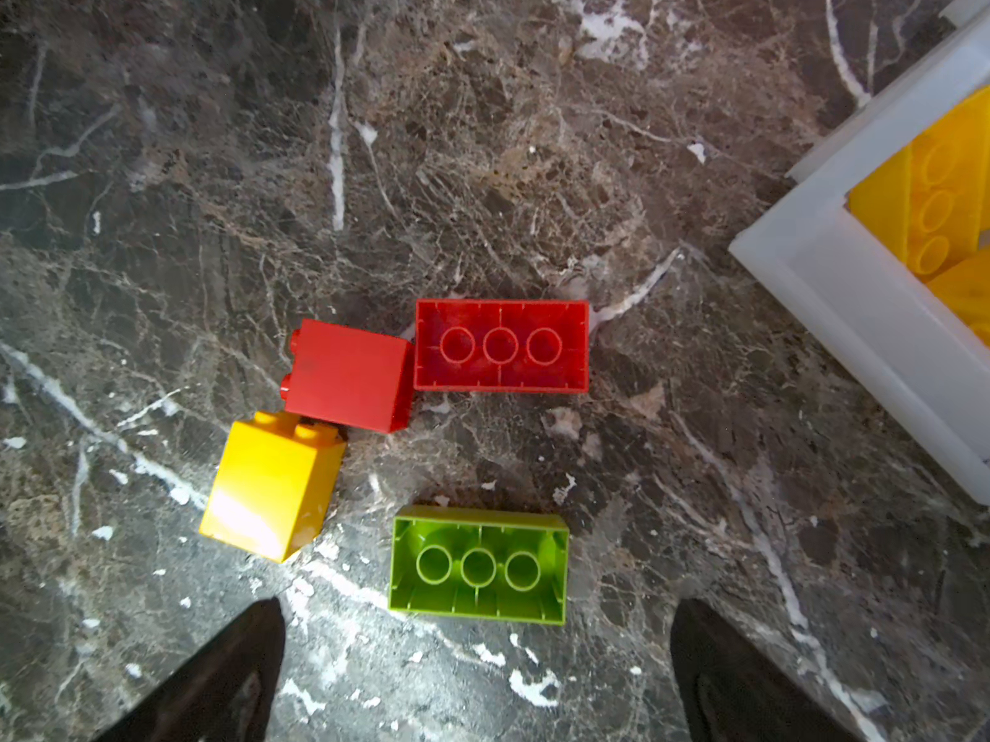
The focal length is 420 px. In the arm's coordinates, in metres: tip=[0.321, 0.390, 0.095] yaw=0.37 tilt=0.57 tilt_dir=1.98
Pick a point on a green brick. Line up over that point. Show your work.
Green brick: pixel (476, 562)
Going straight down, the gripper lands at: (480, 548)
Offset right in the picture: about -0.001 m
Offset up in the picture: about -0.006 m
Picture right, in the arm's axes = (cos(yaw), sin(yaw)) = (cos(0.37), sin(0.37)) = (0.932, 0.362)
Picture up, in the arm's axes = (-sin(yaw), cos(yaw)) = (-0.362, 0.932)
Move = offset right * picture right + offset up * picture up = -0.001 * (0.932, 0.362) + (-0.006) * (-0.362, 0.932) = (0.001, -0.006) m
New position = tip + move = (0.321, 0.390) + (0.001, -0.006) = (0.322, 0.384) m
Length of the move = sqrt(0.001^2 + (-0.006)^2) = 0.006 m
Lined up before moving (within 0.02 m)? 0.006 < 0.02, so yes
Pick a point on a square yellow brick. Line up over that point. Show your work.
Square yellow brick: pixel (283, 457)
Going straight down, the gripper lands at: (480, 548)
Offset right in the picture: about -0.068 m
Offset up in the picture: about 0.030 m
Picture right, in the arm's axes = (cos(yaw), sin(yaw)) = (cos(0.37), sin(0.37)) = (0.932, 0.362)
Picture up, in the arm's axes = (-sin(yaw), cos(yaw)) = (-0.362, 0.932)
Move = offset right * picture right + offset up * picture up = -0.068 * (0.932, 0.362) + 0.030 * (-0.362, 0.932) = (-0.074, 0.003) m
New position = tip + move = (0.321, 0.390) + (-0.074, 0.003) = (0.247, 0.393) m
Length of the move = sqrt((-0.074)^2 + 0.003^2) = 0.074 m
Lined up before moving (within 0.02 m)? 0.074 >= 0.02, so no
